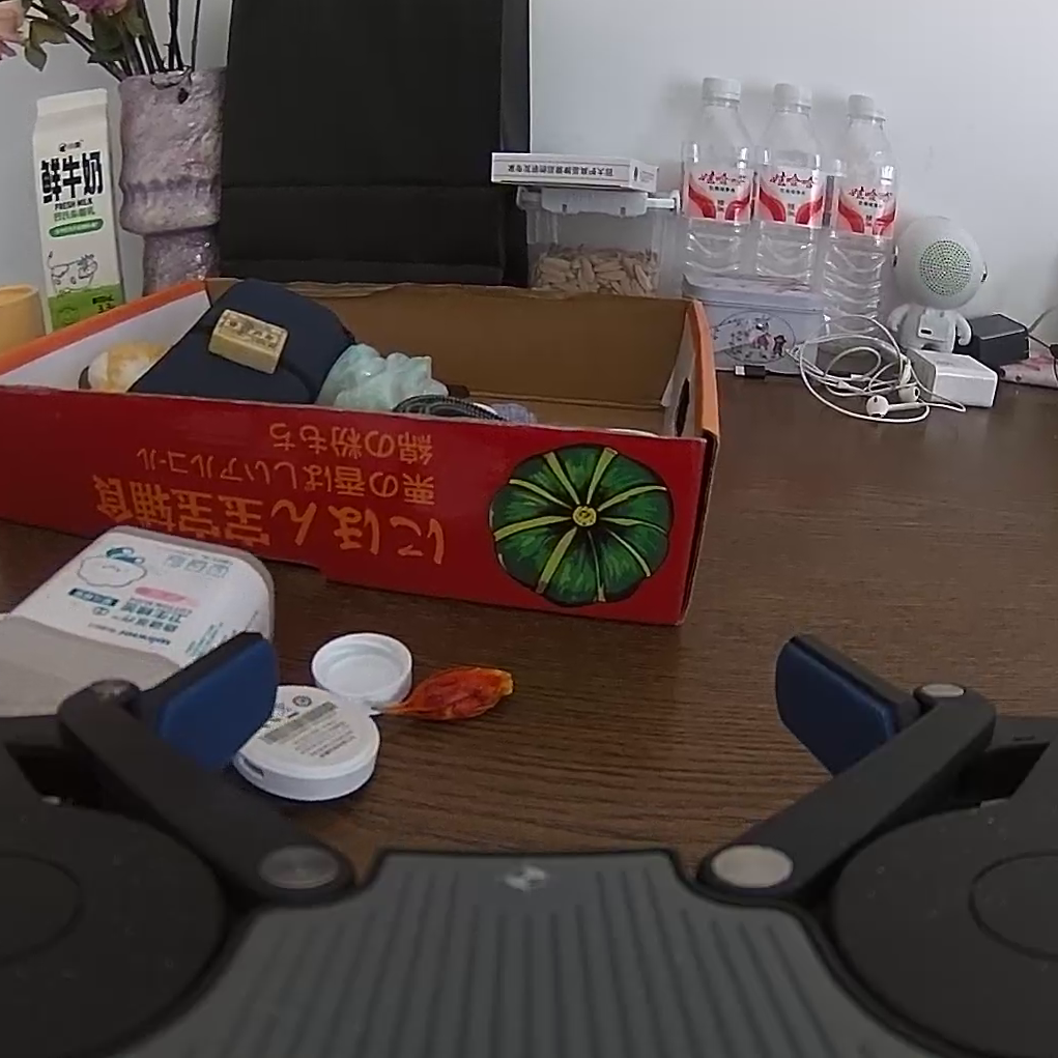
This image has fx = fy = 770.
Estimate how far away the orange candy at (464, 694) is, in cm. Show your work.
Real size ≈ 3.0 cm
Endpoints: (408, 694), (512, 694)
Size in pixels = 512 - 408 = 104 px
Depth = focal length × real size / size in pixels = 770 × 3.0 / 104 = 22.2 cm
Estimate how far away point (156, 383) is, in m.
0.297
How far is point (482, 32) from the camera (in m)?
0.517
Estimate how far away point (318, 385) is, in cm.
35.0
